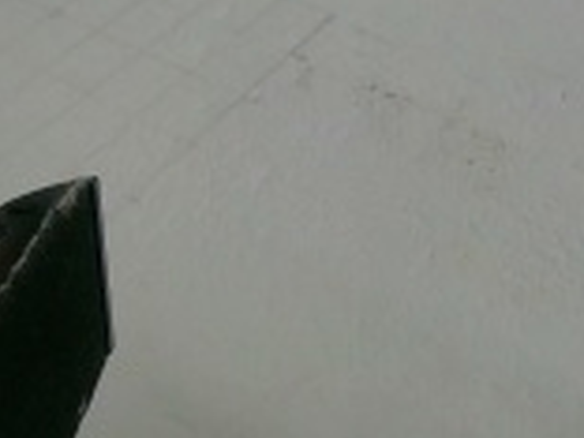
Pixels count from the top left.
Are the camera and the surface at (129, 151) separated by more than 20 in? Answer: no
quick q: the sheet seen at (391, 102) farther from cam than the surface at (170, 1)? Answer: no
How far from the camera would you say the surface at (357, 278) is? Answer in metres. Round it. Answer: 0.19 m
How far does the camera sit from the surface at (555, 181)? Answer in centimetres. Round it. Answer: 21 cm
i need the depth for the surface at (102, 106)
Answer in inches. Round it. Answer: 9 in
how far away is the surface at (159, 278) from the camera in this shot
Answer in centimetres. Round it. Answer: 19 cm
